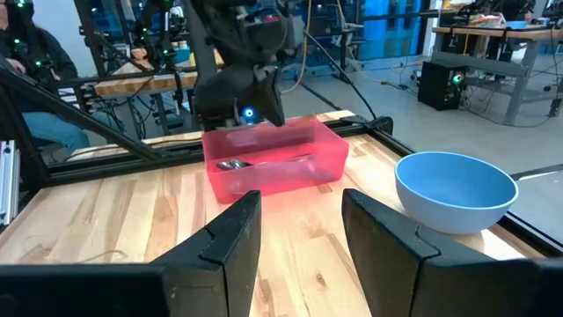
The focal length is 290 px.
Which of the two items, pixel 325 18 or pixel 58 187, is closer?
pixel 58 187

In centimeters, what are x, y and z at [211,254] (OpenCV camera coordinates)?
(-1.5, 2.1, 6.1)

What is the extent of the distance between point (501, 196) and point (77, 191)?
2.331ft

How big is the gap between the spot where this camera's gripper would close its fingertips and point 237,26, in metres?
0.287

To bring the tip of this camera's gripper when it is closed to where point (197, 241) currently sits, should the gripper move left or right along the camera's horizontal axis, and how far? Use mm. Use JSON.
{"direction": "left", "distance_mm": 30}

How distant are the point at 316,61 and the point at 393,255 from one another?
4.961 metres

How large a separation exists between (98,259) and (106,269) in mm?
444

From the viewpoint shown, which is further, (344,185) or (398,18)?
(398,18)

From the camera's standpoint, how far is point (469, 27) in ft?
10.082

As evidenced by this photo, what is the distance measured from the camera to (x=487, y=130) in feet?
8.658

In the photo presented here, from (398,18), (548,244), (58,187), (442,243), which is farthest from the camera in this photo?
(398,18)

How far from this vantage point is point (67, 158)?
26.15 inches

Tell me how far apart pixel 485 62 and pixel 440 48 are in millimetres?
671

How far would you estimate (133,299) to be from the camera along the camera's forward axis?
0.120ft

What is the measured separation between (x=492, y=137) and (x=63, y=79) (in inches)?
125.81

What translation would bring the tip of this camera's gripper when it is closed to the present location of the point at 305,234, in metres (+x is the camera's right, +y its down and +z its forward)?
(0.026, 0.095, 0.304)

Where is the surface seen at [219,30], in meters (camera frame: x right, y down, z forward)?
(-0.073, -0.149, 0.339)

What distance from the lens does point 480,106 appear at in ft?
10.143

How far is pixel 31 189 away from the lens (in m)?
0.556

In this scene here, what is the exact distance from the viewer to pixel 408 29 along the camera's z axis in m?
5.021

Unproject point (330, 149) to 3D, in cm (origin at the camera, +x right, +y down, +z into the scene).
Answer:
(10.1, -1.4, 58.2)

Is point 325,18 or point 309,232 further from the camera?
point 325,18

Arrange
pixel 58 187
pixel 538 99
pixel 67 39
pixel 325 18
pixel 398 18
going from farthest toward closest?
1. pixel 398 18
2. pixel 325 18
3. pixel 538 99
4. pixel 67 39
5. pixel 58 187

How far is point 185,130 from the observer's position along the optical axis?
2615 millimetres

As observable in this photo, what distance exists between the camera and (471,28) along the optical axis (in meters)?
3.015

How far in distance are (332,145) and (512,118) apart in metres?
3.045

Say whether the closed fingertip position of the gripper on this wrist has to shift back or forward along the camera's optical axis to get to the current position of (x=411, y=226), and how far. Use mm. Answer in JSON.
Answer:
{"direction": "back", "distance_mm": 33}
